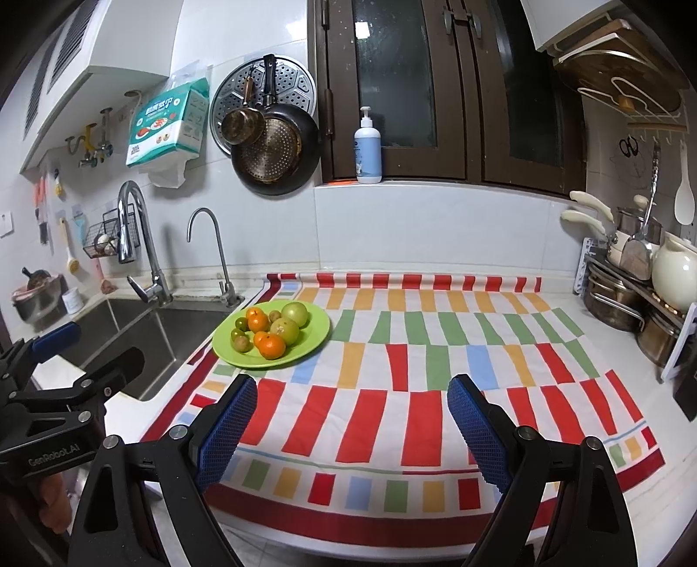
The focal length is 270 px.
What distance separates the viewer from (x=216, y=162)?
57.6cm

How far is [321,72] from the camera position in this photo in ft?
1.64

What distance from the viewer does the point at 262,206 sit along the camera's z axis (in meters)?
0.62

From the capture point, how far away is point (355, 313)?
549 mm

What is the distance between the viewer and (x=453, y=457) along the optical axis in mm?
244

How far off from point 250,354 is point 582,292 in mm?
832

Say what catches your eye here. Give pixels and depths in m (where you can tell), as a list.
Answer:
- white kettle [673,273]
- striped cloth [436,349]: 0.425 m

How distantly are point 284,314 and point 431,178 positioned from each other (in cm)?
47.5

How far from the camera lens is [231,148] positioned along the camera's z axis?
0.53 meters

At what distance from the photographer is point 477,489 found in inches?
7.98

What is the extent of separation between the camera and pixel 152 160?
468mm

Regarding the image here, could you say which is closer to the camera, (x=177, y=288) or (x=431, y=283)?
(x=431, y=283)

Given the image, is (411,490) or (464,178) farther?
(464,178)

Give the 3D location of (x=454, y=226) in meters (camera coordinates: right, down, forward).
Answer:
(0.239, -0.172, 0.582)

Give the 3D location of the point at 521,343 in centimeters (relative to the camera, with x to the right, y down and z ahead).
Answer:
(30.6, 7.8, 41.4)

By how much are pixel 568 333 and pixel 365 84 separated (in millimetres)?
736

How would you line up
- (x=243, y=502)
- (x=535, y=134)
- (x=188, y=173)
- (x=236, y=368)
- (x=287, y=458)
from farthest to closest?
(x=188, y=173) > (x=535, y=134) > (x=236, y=368) > (x=287, y=458) > (x=243, y=502)

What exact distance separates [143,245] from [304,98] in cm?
72.0
